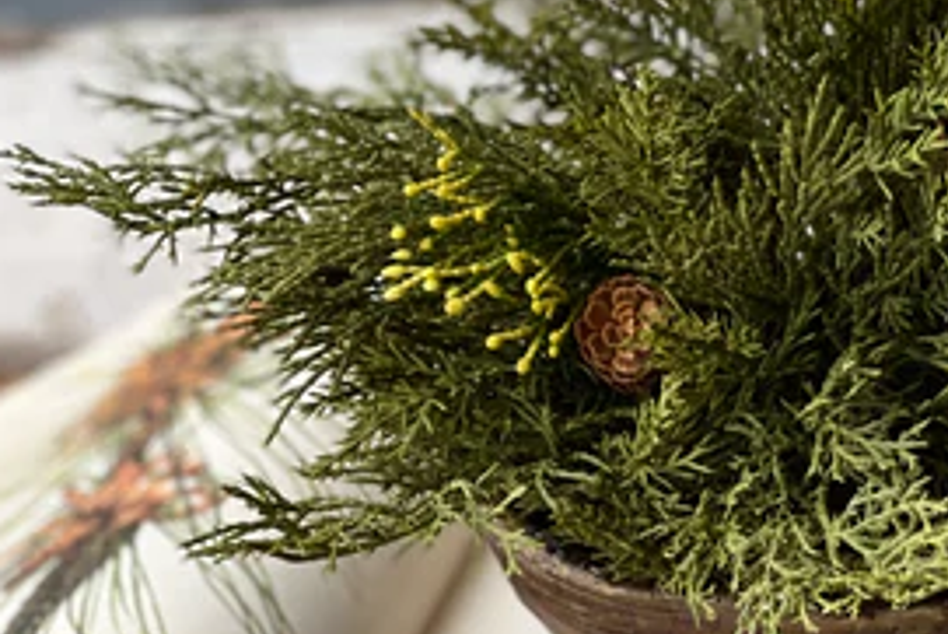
ok so the point at <145, 509> and the point at <834, 138>, which one is further away from the camera in this shot
[a] the point at <834, 138> [b] the point at <145, 509>
-> [b] the point at <145, 509>
Need depth of the yellow berry cluster @ <477, 260> from the camera.
[a] 63 centimeters [b] 95 centimeters
-> [a] 63 centimeters
distance camera the point at <393, 439>
[a] 64 centimeters [b] 45 centimeters [c] 32 centimeters [d] 23 centimeters
-> [a] 64 centimeters
What's the camera depth reading for the point at <676, 576>?
[a] 13 centimeters [b] 61 centimeters [c] 28 centimeters [d] 133 centimeters
-> [b] 61 centimeters
what's the real distance the point at <676, 576> to the yellow berry cluster @ <477, 260>
[a] 6 centimeters [b] 3 centimeters
-> [a] 6 centimeters
